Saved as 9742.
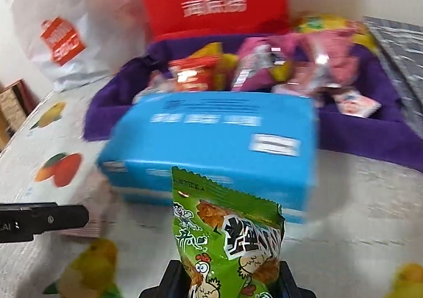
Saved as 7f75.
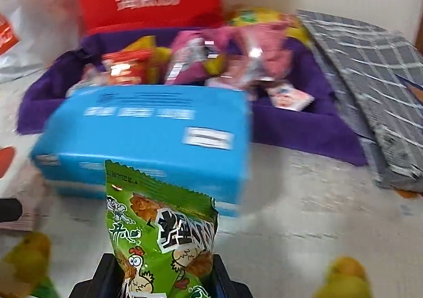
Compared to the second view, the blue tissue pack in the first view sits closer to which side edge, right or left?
right
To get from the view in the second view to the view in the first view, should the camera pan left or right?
left
